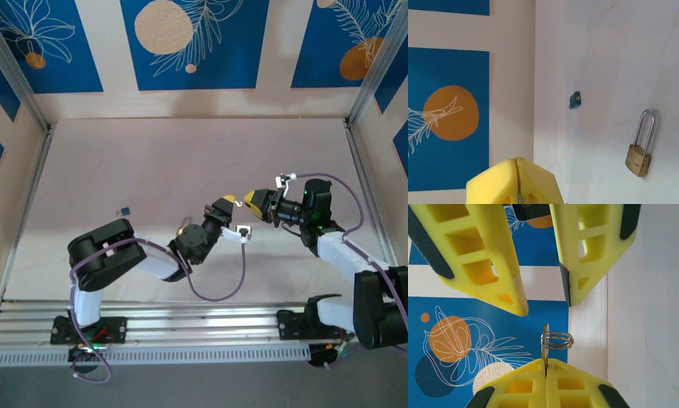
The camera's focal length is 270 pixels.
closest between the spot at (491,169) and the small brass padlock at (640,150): The spot at (491,169).
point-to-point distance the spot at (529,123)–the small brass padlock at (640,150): 556 millimeters.
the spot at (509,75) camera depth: 834 millimeters.
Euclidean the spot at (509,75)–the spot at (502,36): 122 millimeters.
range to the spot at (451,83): 790 millimeters.
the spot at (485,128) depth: 804 millimeters.
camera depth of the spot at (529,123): 838 millimeters.
